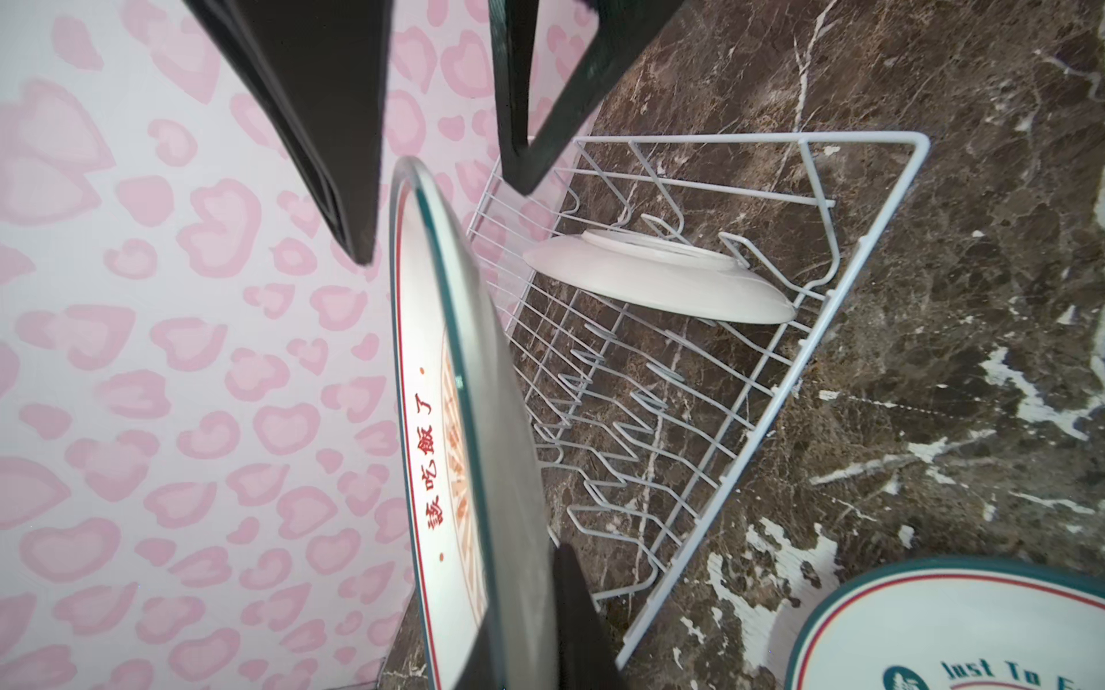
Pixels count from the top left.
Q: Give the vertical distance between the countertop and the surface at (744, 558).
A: 0.000 m
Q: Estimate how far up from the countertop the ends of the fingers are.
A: 0.255 m
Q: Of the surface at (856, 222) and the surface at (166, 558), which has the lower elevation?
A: The surface at (856, 222)
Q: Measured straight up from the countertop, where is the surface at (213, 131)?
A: 0.396 m
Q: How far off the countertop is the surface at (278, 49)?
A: 0.331 m
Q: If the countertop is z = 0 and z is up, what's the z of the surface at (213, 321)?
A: 0.344 m
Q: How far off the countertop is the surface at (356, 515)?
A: 0.115 m
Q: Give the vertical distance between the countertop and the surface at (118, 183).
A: 0.447 m
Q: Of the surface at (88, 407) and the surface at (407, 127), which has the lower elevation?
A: The surface at (407, 127)
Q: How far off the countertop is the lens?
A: 0.326 m
